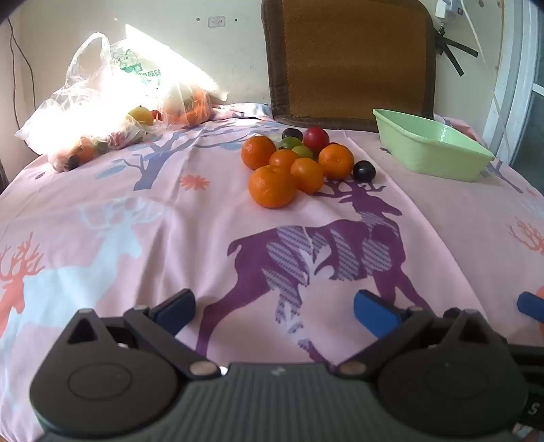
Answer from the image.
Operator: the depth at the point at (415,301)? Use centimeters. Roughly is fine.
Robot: 15
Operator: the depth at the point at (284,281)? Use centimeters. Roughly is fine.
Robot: 16
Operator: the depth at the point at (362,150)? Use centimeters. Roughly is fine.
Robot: 33
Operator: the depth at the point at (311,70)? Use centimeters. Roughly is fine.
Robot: 44
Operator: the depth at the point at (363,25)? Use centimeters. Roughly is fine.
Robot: 36
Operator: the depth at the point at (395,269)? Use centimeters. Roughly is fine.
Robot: 17
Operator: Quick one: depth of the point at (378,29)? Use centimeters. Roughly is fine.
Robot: 37
